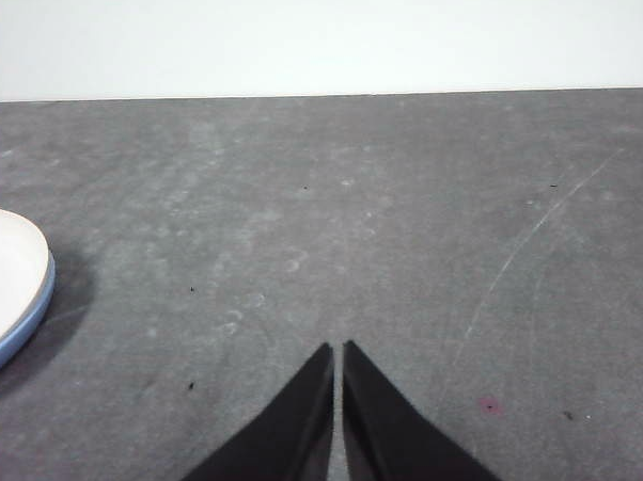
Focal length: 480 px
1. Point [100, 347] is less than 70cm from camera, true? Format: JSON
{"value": true}
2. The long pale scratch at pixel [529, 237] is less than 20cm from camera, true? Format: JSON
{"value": false}
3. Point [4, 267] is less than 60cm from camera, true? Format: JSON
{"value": true}
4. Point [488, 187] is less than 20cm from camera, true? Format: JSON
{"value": false}
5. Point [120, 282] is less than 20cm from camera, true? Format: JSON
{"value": false}
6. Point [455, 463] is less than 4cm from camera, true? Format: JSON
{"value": false}
